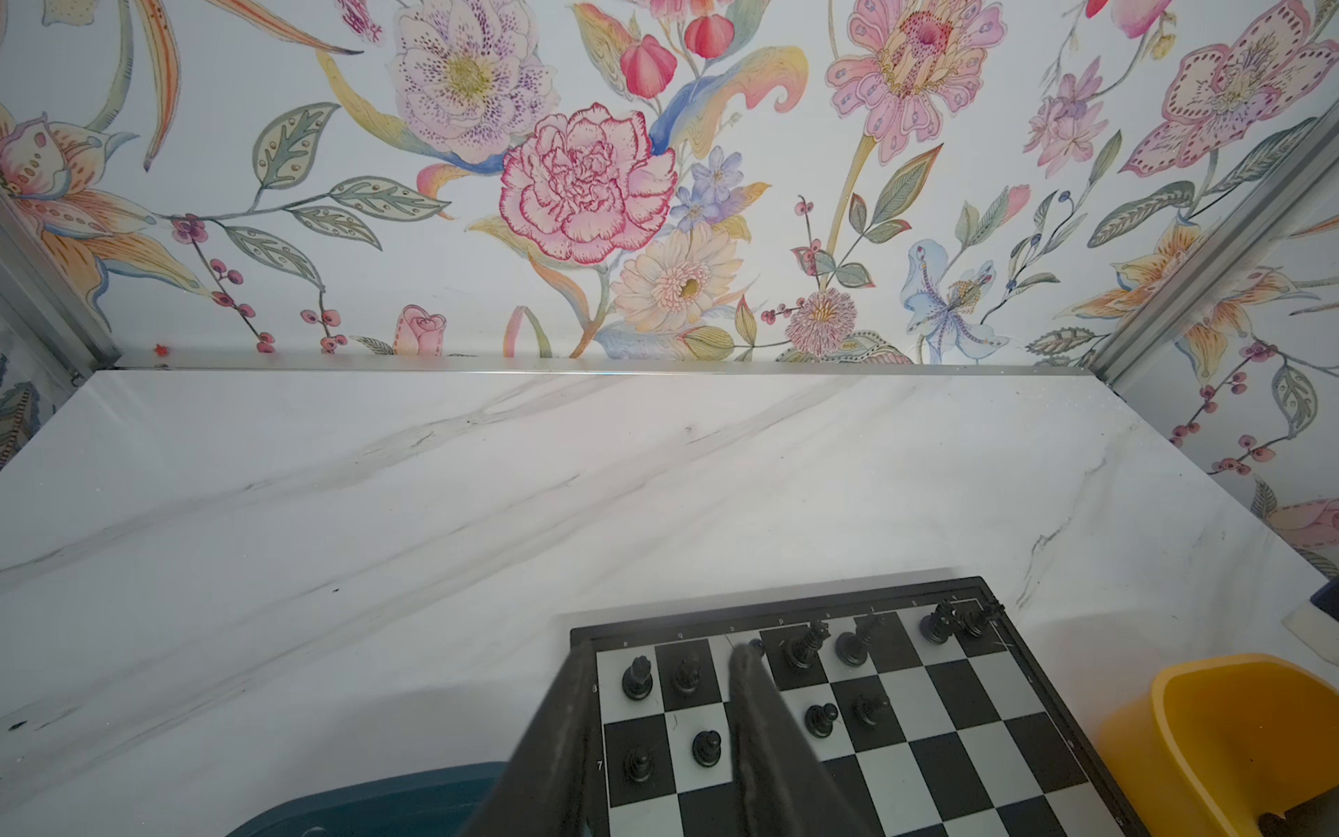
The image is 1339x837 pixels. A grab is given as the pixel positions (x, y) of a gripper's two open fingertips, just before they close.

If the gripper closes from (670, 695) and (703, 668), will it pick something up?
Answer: Yes

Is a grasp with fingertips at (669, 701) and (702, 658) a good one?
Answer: Yes

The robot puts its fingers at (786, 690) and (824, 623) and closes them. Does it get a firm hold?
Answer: Yes

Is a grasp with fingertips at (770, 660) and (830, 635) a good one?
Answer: Yes

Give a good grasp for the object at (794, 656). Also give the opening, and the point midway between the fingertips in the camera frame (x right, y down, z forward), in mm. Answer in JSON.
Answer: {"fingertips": [[787, 691], [817, 615]], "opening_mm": 54, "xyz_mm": [89, 145, 298]}

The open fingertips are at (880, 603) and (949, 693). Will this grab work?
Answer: No

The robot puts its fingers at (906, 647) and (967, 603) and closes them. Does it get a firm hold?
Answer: Yes

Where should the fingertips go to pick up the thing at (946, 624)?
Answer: [[905, 587], [975, 672]]

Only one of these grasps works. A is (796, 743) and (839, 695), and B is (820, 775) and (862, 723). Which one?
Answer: A

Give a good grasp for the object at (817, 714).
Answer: [[792, 744], [846, 698]]

